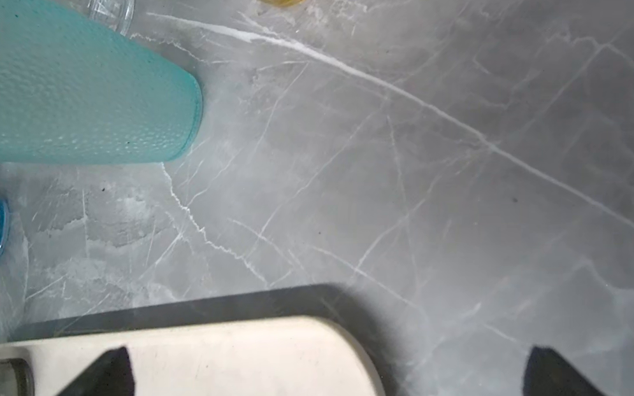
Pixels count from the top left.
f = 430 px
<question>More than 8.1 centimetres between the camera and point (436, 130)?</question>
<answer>Yes.</answer>
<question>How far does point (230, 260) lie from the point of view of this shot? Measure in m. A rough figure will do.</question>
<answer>0.24 metres or so.</answer>
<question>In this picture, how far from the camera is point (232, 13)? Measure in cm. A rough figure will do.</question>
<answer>25 centimetres.</answer>
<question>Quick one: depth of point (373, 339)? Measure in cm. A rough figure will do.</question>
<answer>Its depth is about 19 centimetres.</answer>
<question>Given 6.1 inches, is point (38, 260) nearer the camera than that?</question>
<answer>No.</answer>
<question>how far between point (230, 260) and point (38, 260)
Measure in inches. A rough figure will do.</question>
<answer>About 9 inches apart.</answer>
